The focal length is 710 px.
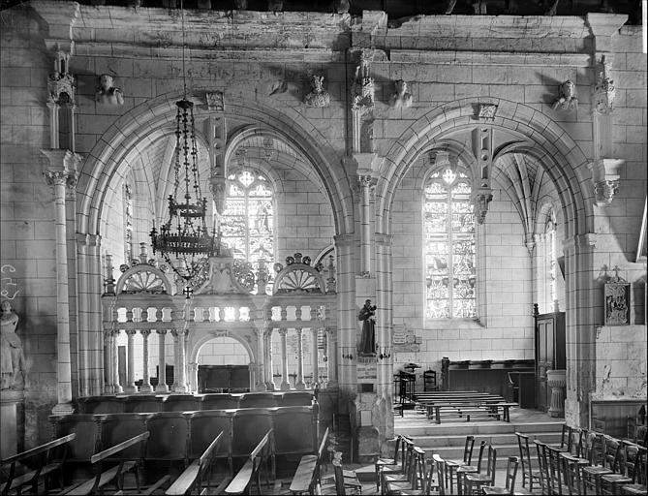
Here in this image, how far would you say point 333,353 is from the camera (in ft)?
44.7

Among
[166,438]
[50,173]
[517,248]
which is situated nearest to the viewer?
[166,438]

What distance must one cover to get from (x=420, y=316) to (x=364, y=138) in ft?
23.0

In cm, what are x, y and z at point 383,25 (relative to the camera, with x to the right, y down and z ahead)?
(109, -409, 1305)

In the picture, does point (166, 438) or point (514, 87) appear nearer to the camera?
point (166, 438)

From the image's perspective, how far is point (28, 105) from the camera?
12.7 meters

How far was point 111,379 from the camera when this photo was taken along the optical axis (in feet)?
42.8

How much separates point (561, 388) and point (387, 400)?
4.55 meters

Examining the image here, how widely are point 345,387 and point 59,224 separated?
588cm

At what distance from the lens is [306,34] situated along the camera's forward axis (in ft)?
42.7

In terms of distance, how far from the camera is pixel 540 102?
44.5 ft

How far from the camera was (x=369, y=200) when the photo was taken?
13.1 metres

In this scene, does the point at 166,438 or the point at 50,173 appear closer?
the point at 166,438

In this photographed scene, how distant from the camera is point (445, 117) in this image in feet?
43.9

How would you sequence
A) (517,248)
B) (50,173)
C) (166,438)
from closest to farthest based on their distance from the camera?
(166,438) < (50,173) < (517,248)

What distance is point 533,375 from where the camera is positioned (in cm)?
1733

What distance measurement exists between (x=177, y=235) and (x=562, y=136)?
297 inches

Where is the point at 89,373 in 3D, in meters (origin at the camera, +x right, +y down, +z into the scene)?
(-4.20, 2.25, 12.73)

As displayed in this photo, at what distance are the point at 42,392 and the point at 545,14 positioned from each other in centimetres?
1148

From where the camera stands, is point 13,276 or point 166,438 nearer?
point 166,438

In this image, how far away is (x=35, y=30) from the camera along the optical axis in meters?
12.6

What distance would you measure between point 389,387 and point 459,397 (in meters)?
2.66

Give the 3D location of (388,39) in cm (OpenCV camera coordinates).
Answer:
(121, -389, 1321)
